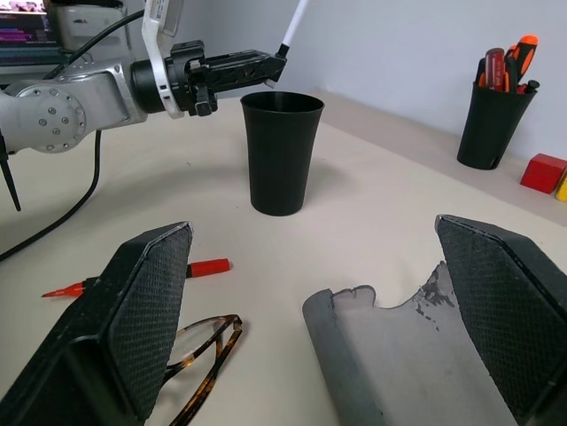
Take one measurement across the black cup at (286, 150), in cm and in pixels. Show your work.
Physical size ≈ 12.9 cm
Edges: (281, 93), (293, 213)
Apparent size = √((293 - 281)² + (213 - 93)²) = 121 px
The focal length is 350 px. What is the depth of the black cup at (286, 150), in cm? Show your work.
Distance = focal length × physical size / apparent size = 350 × 12.9 / 121 = 37.3 cm
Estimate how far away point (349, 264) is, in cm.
31.9
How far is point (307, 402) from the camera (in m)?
0.206
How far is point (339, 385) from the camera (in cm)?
20.0
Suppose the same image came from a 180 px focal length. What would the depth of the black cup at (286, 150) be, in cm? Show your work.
Distance = focal length × physical size / apparent size = 180 × 12.9 / 121 = 19.2 cm
